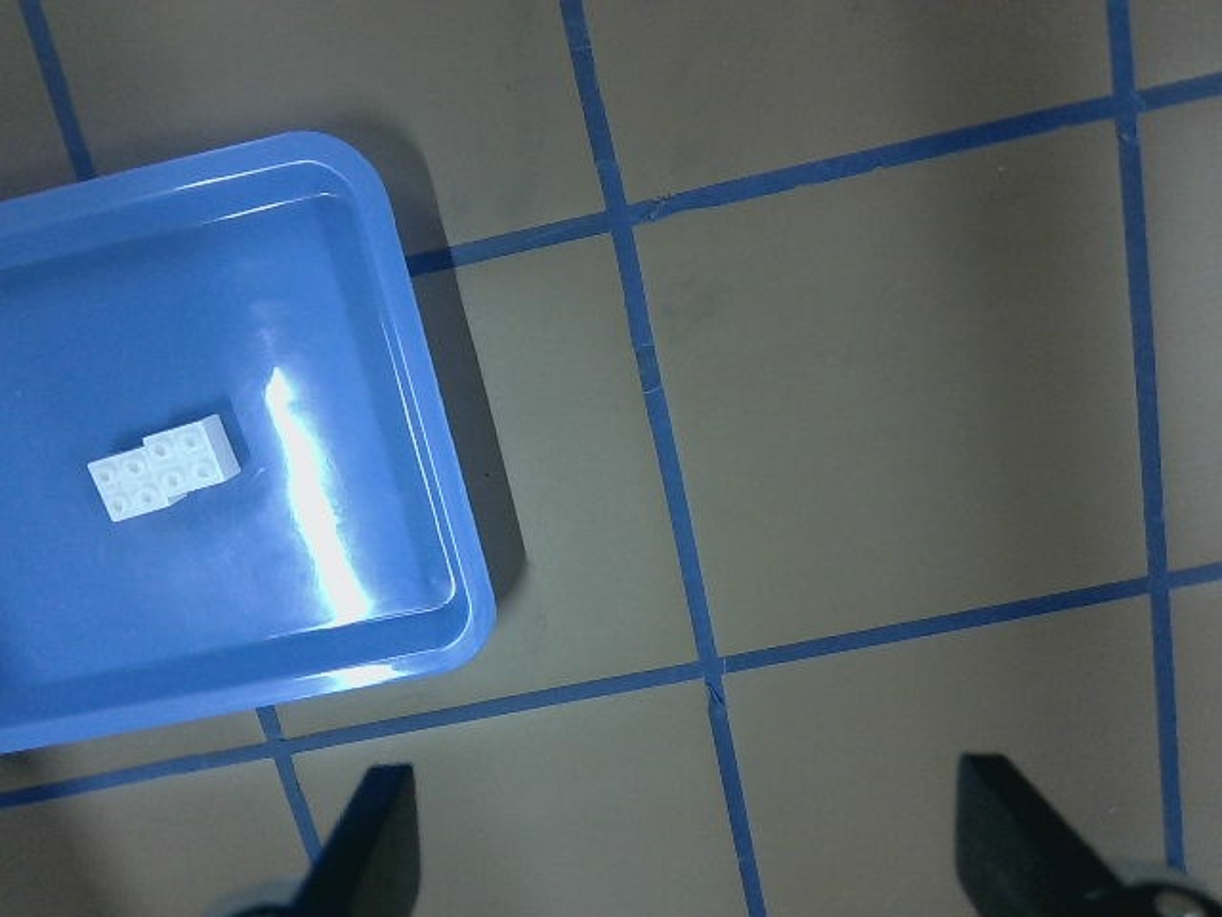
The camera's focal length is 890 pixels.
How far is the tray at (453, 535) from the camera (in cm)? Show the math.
Physical span ≈ 26.8 cm
Edges: (147, 167), (253, 707)
Span in the image = sqrt((253 - 147)^2 + (707 - 167)^2) = 550 px
Distance = focal length * physical span / span in the image = 890 * 26.8 / 550 = 43.4 cm
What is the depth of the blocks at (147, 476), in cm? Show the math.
Physical span ≈ 6.8 cm
Edges: (102, 497), (229, 439)
Span in the image = sqrt((229 - 102)^2 + (497 - 439)^2) = 140 px
Distance = focal length * physical span / span in the image = 890 * 6.8 / 140 = 43.2 cm
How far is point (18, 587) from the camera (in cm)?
47.9
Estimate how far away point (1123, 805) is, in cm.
50.0
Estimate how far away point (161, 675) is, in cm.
48.0
